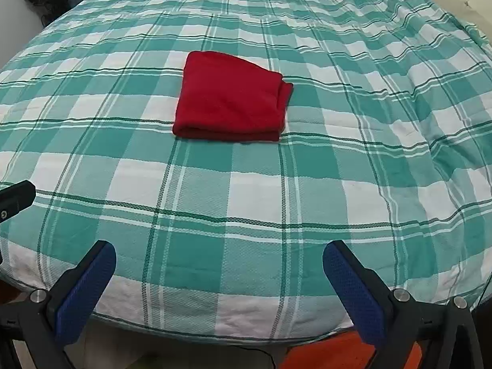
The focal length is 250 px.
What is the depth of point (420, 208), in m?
0.31
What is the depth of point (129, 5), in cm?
81.2
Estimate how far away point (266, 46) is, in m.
0.59
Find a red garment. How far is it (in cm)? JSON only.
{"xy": [230, 99], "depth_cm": 40.8}
